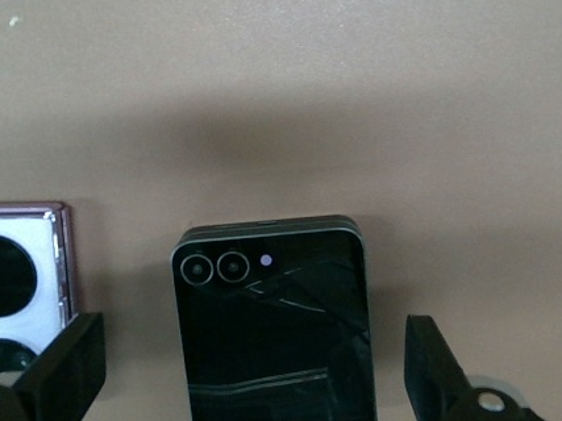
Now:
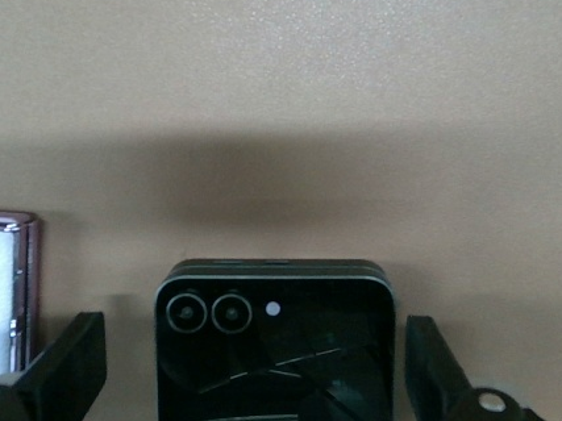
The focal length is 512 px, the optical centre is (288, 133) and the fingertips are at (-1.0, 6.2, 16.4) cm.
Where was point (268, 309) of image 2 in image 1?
[262, 261]
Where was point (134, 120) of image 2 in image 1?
[139, 117]
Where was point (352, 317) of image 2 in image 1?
[331, 261]
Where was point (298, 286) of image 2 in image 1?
[285, 240]
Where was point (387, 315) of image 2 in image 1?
[359, 258]
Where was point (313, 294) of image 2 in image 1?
[298, 245]
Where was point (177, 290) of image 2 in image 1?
[187, 252]
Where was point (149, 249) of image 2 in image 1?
[162, 220]
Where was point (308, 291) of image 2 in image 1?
[294, 243]
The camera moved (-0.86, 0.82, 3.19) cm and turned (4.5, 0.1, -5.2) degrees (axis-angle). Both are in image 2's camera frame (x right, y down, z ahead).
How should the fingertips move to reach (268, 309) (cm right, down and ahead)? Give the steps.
In image 1: (262, 261)
Lens distortion: small
Without the rotation = (262, 261) rotated by (-4.5, -0.1, 5.2) degrees = (247, 302)
Parallax in x = 247 - 268 = -21 px
Pixels from centre = 247 - 288 = -41 px
Depth = (focal length * move right - pixels from centre * move ahead) / parallax = (512 * (-0.86) - (-41) * 3.19) / (-21) = (-440.32 - (-130.79)) / (-21) = -309.53 / (-21) = 14.7 cm
Right of the camera = (x - centre x) * depth / focal length = (268 - 288) * 14.7 / 512 = -0.6 cm
Down from the camera = (y - centre y) * depth / focal length = (309 - 133) * 14.7 / 512 = 5.1 cm
Offset = (right, down, depth) - fingertips = (-0.6, 5.1, 14.7) - (-1.0, 6.2, 16.4) = (0.4, -1.1, -1.7) cm
Between the fingers? maybe
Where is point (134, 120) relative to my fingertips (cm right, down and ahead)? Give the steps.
In image 1: (139, 117)
Lens distortion: small
Without the rotation = (139, 117) rotated by (-4.5, -0.1, 5.2) degrees = (138, 144)
Parallax in y = 144 - 120 = 24 px
Pixels from centre = 144 - 133 = 11 px
Depth = (focal length * move down - pixels from centre * move ahead) / parallax = (512 * 0.82 - 11 * 3.19) / 24 = (419.84 - 35.09) / 24 = 384.75 / 24 = 16.0 cm
Right of the camera = (x - centre x) * depth / focal length = (134 - 288) * 16.0 / 512 = -4.8 cm
Down from the camera = (y - centre y) * depth / focal length = (120 - 133) * 16.0 / 512 = -0.4 cm
Offset = (right, down, depth) - fingertips = (-4.8, -0.4, 16.0) - (-1.0, 6.2, 16.4) = (-3.8, -6.6, -0.4) cm
Between the fingers? no
